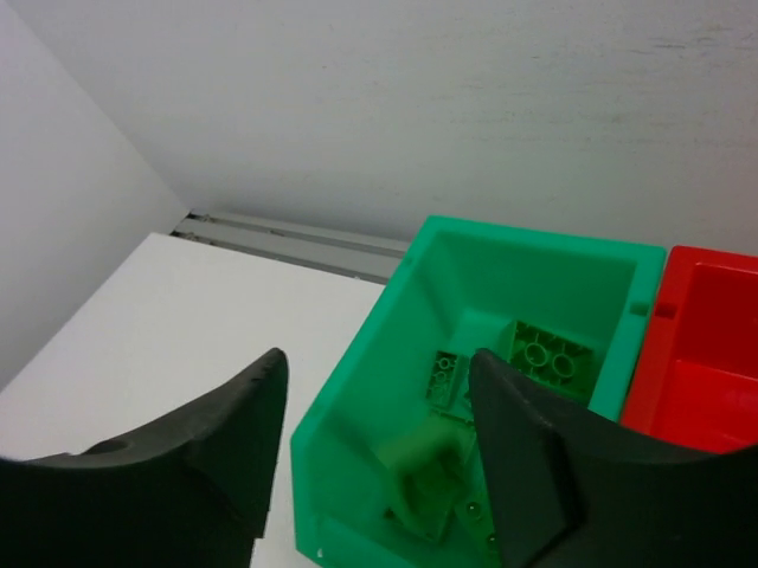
Someone directly in front of the camera, looking back at it, wants to face the red bin at (711, 344). Should they turn left or right? Answer: left
On which side of the metal rail at (297, 236), left or right as the camera sees it, should a brace go so it doesn't tip when the gripper pulls it sideways? Answer: right
